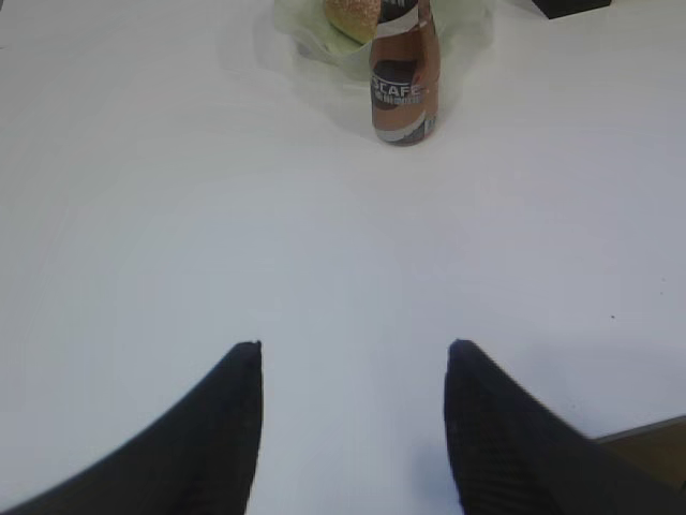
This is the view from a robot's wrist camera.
The bottle @ x=405, y=53 is the target. How far do I shift sideways and vertically to align? 1.7 in right / 2.4 in up
Does the TCP fall short of the bottle @ x=405, y=53 after 6.2 in along its heading? Yes
